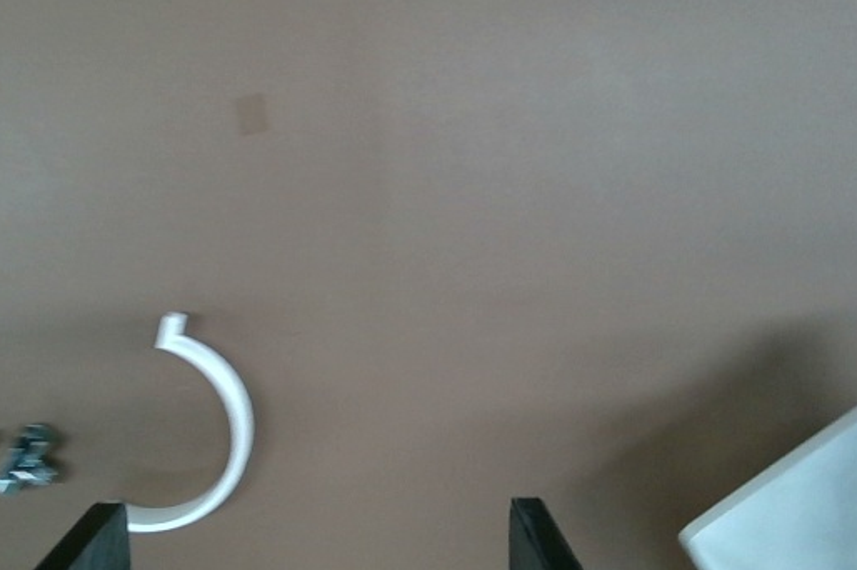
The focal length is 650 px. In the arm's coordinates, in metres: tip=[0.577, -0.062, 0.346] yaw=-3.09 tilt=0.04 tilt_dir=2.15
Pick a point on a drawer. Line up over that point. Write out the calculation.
Drawer: at (811, 530)
Spot straight below the gripper: (342, 295)
Offset right in the picture ≈ 0.285 m
Offset up in the picture ≈ -0.129 m
Picture right, in the arm's axes = (cos(yaw), sin(yaw)) = (cos(-3.09), sin(-3.09)) = (-0.999, -0.052)
Picture up, in the arm's axes = (-sin(yaw), cos(yaw)) = (0.052, -0.999)
Move = offset right × picture right + offset up × picture up = 0.285 × (-0.999, -0.052) + (-0.129) × (0.052, -0.999) = (-0.291, 0.114) m
Target = tip + move = (0.577, -0.062) + (-0.291, 0.114) = (0.286, 0.052) m
Distance to move = √((-0.291)² + 0.114²) = 0.313 m
Lined up before moving (within 0.02 m)? 0.313 ≥ 0.02, so no
